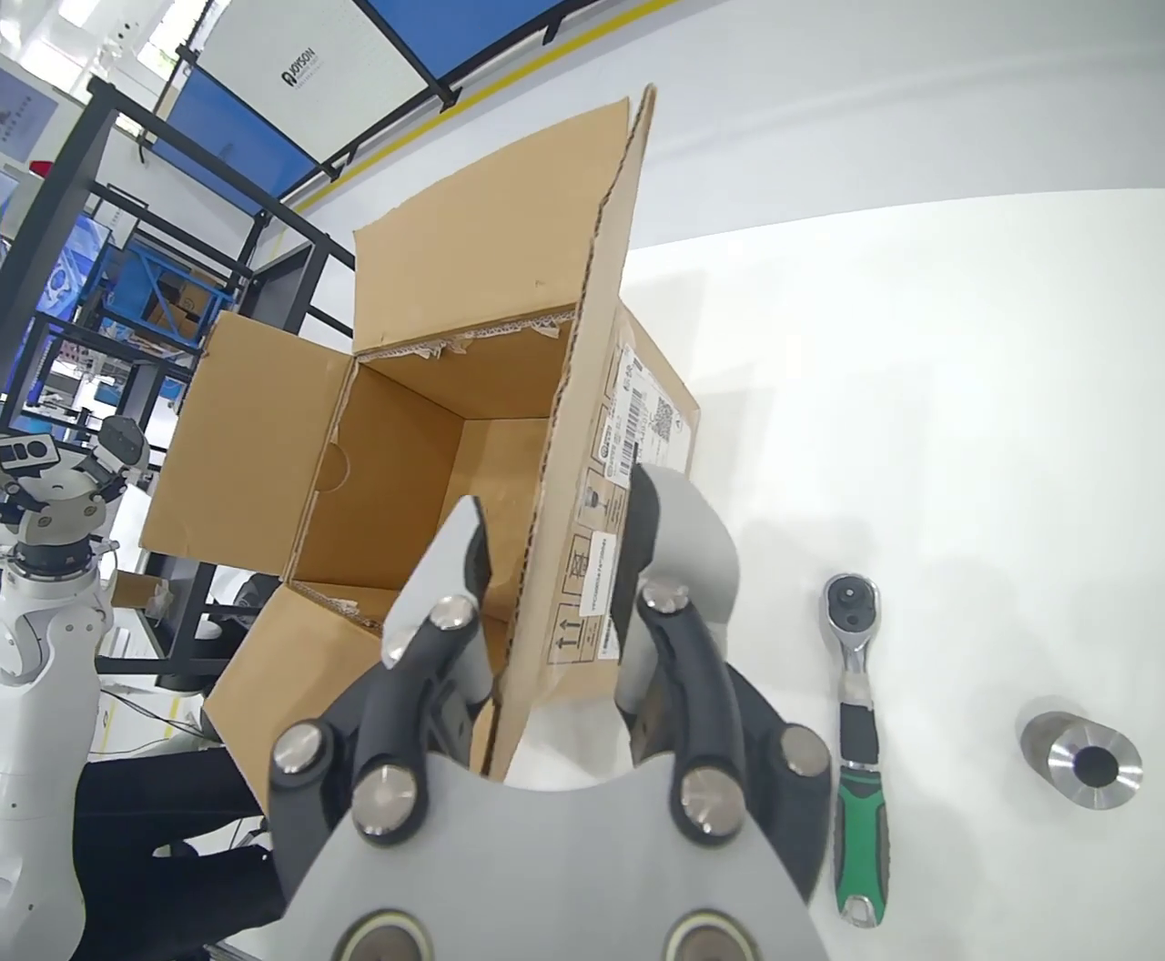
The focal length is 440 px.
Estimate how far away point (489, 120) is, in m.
2.112
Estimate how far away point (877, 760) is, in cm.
24.7
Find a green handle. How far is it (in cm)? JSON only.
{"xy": [855, 726], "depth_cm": 25.7}
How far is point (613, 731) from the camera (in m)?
0.356
